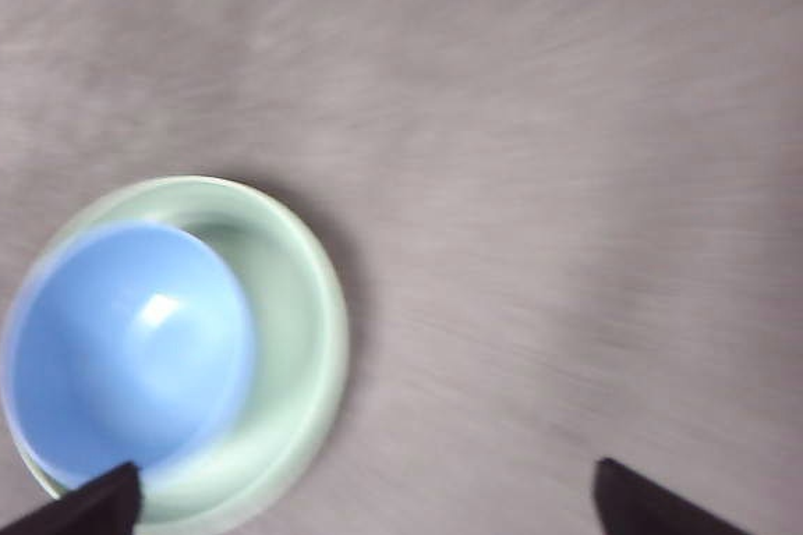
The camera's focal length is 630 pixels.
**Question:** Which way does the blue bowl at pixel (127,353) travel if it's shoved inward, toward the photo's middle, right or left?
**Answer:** right

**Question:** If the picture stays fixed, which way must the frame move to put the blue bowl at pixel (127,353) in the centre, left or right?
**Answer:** left

